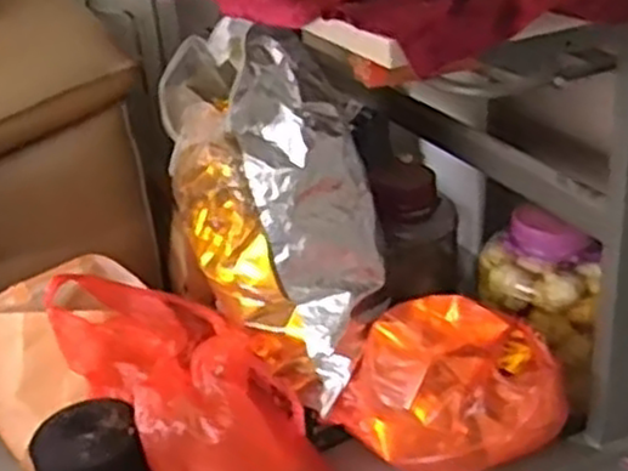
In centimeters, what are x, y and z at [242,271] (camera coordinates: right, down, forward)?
(-9.9, 4.9, 120.0)

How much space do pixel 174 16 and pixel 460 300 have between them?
0.97 m

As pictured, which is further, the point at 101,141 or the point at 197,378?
the point at 101,141

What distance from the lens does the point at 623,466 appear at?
4.028ft

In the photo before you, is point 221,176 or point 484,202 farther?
point 484,202

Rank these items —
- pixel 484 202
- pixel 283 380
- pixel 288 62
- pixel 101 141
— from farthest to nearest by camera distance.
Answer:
pixel 484 202, pixel 101 141, pixel 283 380, pixel 288 62

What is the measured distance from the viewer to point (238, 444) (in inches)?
45.84

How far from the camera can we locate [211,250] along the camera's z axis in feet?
4.11

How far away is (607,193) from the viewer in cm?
105.0

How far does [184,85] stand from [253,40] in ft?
0.73

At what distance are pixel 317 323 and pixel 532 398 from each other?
29.5 cm

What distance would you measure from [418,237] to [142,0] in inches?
33.56

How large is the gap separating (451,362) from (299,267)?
0.771 ft

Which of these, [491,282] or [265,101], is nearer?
[265,101]

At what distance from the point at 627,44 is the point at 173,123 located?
653 mm

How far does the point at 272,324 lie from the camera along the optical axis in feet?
4.01

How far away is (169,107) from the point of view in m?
1.28

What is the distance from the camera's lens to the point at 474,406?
1106 mm

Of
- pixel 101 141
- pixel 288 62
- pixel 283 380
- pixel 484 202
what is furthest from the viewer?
pixel 484 202

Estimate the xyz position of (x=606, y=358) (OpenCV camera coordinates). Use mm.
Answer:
(386, 162, 1159)

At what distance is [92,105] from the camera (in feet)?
4.47

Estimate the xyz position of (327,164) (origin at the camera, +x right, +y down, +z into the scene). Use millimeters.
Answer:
(18, -95, 1157)

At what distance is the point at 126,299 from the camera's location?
136.9cm
